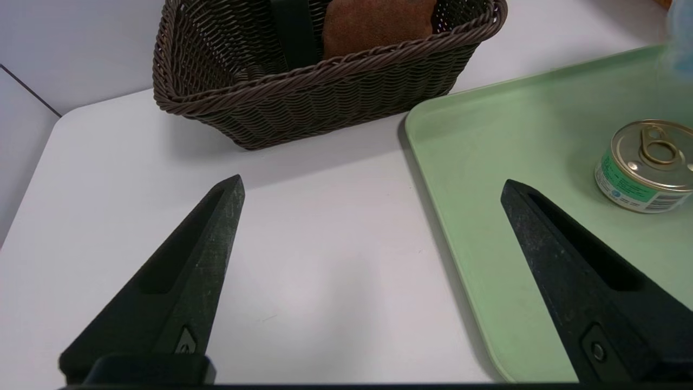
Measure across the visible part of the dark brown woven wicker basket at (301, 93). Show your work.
True span ≈ 27.0 cm
Edge pixels: (153, 74), (457, 74)
Apparent span = 457 - 153 = 304 px
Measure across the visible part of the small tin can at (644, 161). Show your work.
True span ≈ 7.1 cm
Edge pixels: (644, 121), (644, 212)
Apparent span = 212 - 121 = 91 px
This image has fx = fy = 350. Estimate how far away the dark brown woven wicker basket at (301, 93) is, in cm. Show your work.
Depth = focal length × true span / apparent span = 350 × 27.0 / 304 = 31.1 cm
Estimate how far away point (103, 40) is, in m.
0.409
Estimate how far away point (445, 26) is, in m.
0.356
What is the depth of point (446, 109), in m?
0.354
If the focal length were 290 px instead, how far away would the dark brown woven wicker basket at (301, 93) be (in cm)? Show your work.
Depth = focal length × true span / apparent span = 290 × 27.0 / 304 = 25.8 cm
